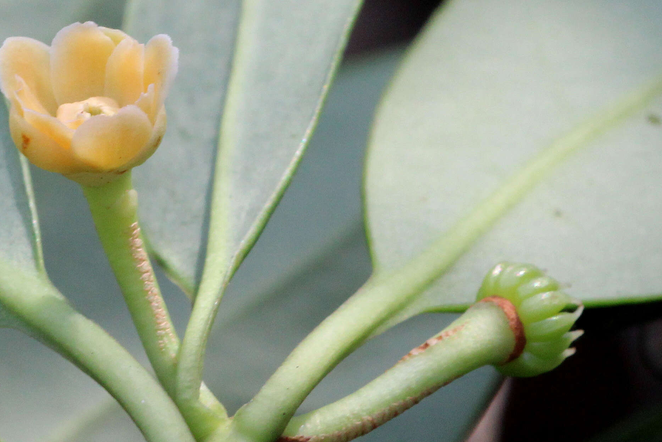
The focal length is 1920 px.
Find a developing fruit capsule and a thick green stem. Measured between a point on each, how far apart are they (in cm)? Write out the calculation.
Developing fruit capsule: pixel (533, 317), depth ~ 13.2 cm
Thick green stem: pixel (147, 295), depth ~ 13.3 cm
Offset across the image ~ 2.7 cm
Depth offset = 13.3 - 13.2 = 0.1 cm
Total distance = sqrt(offset across the image**2 + depth offset**2) = sqrt(2.7**2 + 0.1**2) = 2.7 cm
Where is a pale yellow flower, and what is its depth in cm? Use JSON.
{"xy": [86, 100], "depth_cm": 13.2}
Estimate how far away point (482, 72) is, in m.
0.157
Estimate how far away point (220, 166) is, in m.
0.143
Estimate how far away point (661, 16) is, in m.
0.165
